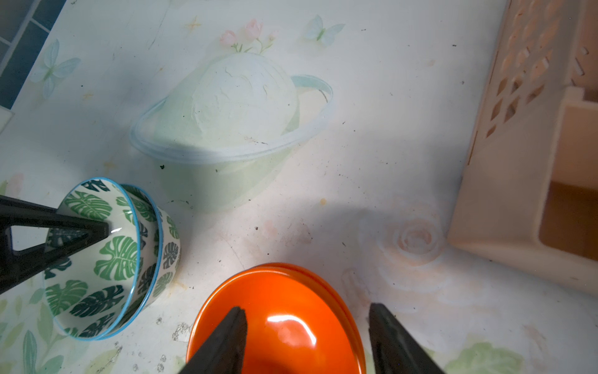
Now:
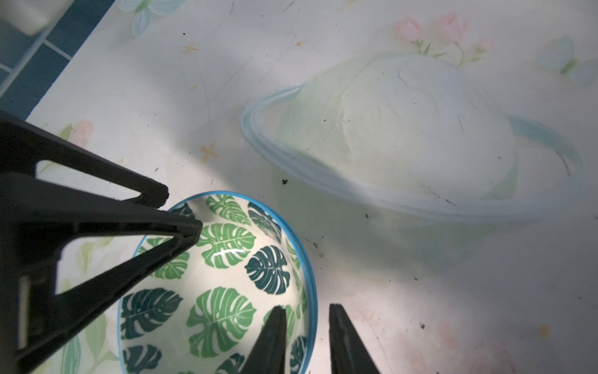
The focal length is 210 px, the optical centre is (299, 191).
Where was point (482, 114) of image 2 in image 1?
[277, 80]
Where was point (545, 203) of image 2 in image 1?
[316, 123]
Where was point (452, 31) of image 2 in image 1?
[255, 31]
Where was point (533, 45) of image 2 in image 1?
[301, 26]
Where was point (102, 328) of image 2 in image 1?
[49, 320]
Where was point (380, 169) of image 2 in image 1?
[221, 137]
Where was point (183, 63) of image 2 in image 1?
[84, 107]
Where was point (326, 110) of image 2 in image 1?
[184, 109]
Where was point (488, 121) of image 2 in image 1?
[280, 83]
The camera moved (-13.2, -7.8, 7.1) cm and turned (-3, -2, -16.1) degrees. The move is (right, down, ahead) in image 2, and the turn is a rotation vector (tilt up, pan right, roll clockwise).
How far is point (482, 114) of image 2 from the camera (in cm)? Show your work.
Match in image 1: (277, 80)
Lens distortion: small, but non-square pixels can throw off triangulation
Depth by eye ≈ 17.3 cm
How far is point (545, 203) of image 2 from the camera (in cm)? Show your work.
Match in image 1: (316, 123)
Lens distortion: small
Without the rotation = (316, 123) rotated by (3, 2, 16.1) degrees = (344, 119)
Parallax in x = 344 - 545 = -201 px
Pixels from centre = 344 - 299 = 45 px
Depth = (focal length * move right - pixels from centre * move ahead) / parallax = (210 * (-13.2) - 45 * 7.1) / (-201) = (-2772 - 319.5) / (-201) = -3091.5 / (-201) = 15.4 cm
